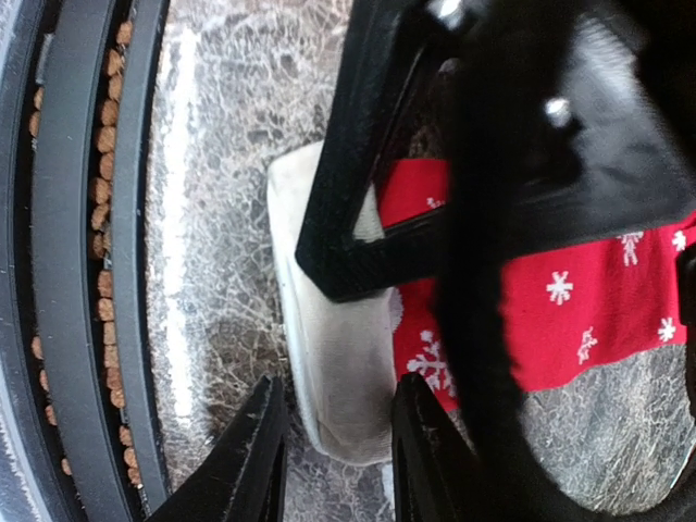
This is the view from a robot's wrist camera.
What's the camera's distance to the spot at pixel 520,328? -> Approximately 4.3 in
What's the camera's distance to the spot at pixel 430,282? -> Approximately 4.2 in
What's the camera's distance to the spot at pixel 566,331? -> Approximately 4.3 in
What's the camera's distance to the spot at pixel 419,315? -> Approximately 4.2 in
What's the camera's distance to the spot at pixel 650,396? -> Approximately 5.6 in
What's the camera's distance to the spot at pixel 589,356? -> Approximately 4.6 in
